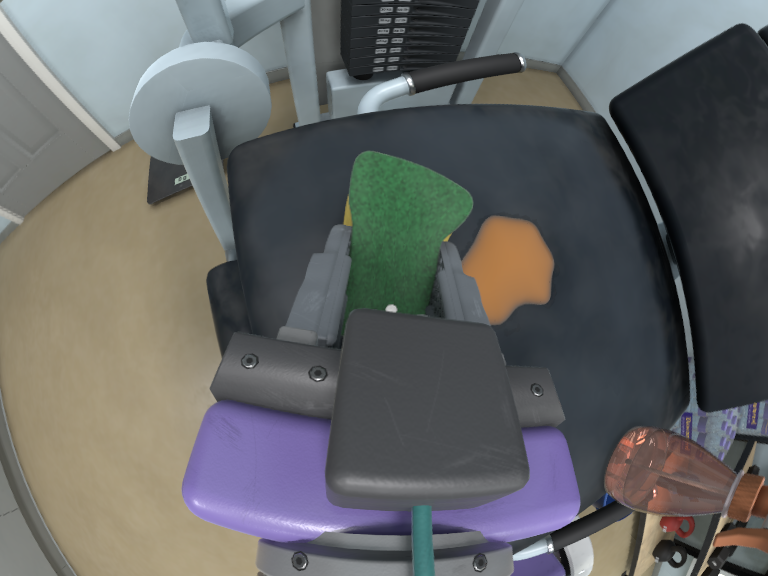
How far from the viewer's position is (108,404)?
59.6 centimetres

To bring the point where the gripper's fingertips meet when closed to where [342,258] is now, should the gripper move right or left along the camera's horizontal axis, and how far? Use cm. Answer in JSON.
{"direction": "left", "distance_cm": 2.2}

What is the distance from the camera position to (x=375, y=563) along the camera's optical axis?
0.032 metres

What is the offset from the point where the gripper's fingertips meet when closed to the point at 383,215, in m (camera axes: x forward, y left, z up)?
(-0.020, 0.004, 0.017)

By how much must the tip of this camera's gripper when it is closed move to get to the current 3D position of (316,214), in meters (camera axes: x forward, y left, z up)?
(0.035, 0.050, 0.032)

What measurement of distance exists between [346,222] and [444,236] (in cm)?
5.5

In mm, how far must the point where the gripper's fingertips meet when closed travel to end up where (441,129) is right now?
136

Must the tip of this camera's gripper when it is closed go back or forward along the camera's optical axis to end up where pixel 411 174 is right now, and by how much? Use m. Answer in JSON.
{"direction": "back", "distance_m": 0.024}

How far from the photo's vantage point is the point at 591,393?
0.629ft

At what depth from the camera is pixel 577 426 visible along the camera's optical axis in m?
0.186

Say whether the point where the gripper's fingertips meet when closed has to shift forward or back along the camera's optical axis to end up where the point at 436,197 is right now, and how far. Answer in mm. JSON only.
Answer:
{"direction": "back", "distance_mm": 23}

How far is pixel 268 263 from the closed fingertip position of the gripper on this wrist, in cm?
8.5

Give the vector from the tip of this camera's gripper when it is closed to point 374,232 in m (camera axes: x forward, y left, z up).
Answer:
(-0.019, 0.009, 0.008)

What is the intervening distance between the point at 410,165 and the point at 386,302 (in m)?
0.070

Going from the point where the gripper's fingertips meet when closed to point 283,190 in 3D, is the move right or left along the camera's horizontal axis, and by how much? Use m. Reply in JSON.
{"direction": "left", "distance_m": 0.076}

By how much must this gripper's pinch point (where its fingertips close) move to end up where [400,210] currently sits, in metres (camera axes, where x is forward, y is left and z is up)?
(-0.020, -0.004, 0.019)

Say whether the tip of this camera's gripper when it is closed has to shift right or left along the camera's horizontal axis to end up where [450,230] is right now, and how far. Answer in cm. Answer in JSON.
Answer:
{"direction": "right", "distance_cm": 2.8}

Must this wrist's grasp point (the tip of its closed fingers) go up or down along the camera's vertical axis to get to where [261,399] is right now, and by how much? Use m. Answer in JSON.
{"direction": "down", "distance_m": 0.044}

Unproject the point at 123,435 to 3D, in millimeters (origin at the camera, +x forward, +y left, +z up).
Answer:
(586, 847, -480)
